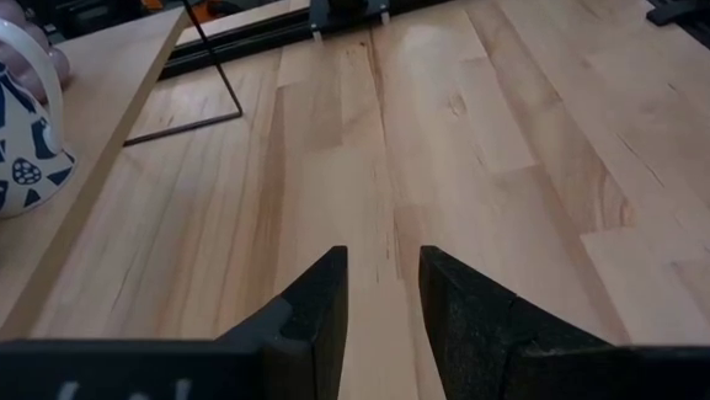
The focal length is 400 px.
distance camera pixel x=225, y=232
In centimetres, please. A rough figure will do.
40cm
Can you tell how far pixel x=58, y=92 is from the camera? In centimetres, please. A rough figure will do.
25cm
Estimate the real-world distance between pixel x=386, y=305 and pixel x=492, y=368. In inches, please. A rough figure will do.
10in
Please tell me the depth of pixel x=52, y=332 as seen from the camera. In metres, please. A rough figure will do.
0.37m
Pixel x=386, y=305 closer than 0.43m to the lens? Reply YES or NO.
YES
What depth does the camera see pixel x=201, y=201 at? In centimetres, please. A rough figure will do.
44cm
